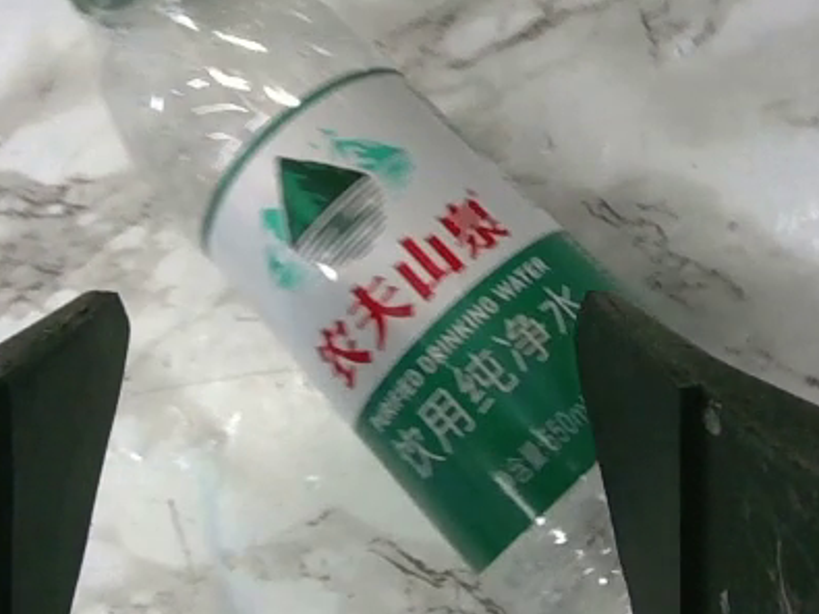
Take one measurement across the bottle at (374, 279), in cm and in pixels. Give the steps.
Real size ≈ 5.4 cm
Opposite edges: (290, 350), (500, 174)
Apparent size = √((500 − 290)² + (350 − 174)²) = 274 px
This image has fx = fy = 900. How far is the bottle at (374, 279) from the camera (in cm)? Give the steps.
Distance = focal length × real size / apparent size = 900 × 5.4 / 274 = 17.7 cm
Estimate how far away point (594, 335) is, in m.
0.139
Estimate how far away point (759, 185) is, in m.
0.209
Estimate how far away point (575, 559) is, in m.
0.153
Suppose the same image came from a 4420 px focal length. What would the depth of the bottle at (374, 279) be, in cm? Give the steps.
Distance = focal length × real size / apparent size = 4420 × 5.4 / 274 = 87.1 cm
